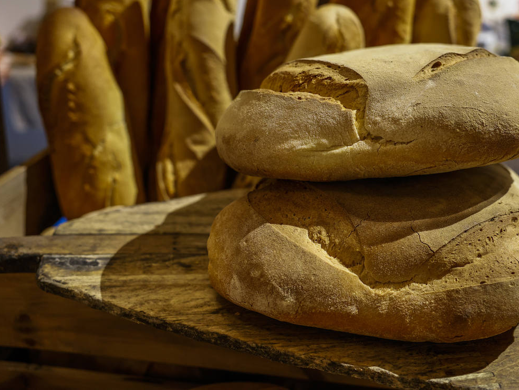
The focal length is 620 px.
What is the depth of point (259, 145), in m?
0.504
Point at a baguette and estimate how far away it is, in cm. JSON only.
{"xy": [199, 60], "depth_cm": 75.0}
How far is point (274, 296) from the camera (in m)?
0.478
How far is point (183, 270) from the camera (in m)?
0.561
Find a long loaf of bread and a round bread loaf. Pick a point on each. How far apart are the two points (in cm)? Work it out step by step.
Long loaf of bread: pixel (83, 117), depth ≈ 72.6 cm
Round bread loaf: pixel (390, 254), depth ≈ 48.8 cm
Gap in the image plane ≈ 36.3 cm
Depth gap = 72.6 − 48.8 = 23.8 cm
Straight-line distance = √(gap in the image plane² + depth gap²) = √(36.3² + 23.8²) = 43.4 cm
